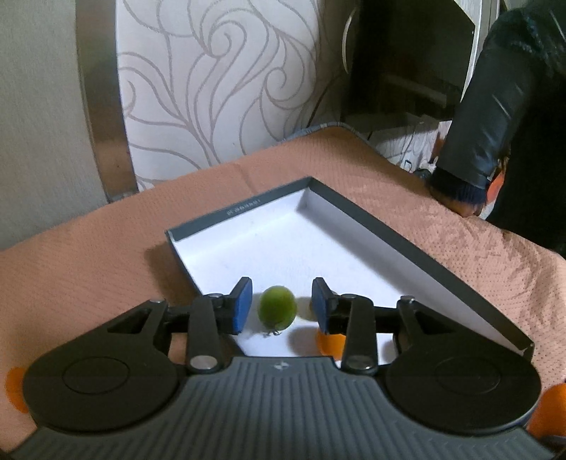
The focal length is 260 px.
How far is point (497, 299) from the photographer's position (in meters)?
0.219

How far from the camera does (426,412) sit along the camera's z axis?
40 millimetres

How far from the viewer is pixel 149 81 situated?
0.348 metres

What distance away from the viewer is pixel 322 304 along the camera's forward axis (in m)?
0.117

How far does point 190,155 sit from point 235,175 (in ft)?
0.532

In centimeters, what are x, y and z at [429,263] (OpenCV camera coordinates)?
(13.2, 3.7, 21.1)

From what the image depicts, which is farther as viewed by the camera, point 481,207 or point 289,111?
point 289,111

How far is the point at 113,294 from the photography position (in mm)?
201

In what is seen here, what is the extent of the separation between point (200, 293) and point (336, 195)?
0.175 meters

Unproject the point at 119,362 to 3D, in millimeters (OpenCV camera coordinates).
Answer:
(-43, 37, 52)

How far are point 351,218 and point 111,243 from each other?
0.264 m

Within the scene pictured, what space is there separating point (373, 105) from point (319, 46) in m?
0.191

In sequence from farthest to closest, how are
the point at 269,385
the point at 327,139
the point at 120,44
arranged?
the point at 327,139 → the point at 120,44 → the point at 269,385

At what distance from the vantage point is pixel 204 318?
8.3cm

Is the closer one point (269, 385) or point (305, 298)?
point (269, 385)

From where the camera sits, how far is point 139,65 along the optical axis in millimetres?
322

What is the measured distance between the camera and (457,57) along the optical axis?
2.441 ft

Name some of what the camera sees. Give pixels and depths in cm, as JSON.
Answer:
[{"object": "green lime", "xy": [277, 308], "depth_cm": 17.1}]
